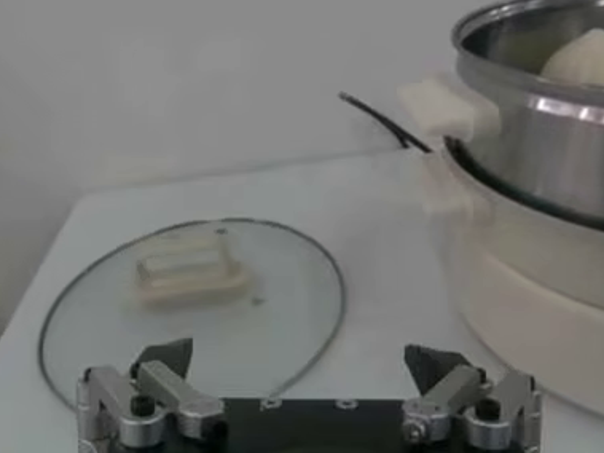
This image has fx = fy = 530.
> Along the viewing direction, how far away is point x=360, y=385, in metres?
0.375
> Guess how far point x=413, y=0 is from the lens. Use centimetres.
59.5
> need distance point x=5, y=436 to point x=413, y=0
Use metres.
0.577
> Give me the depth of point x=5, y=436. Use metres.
0.367
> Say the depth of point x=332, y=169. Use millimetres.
662
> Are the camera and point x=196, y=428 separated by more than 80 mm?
Yes.
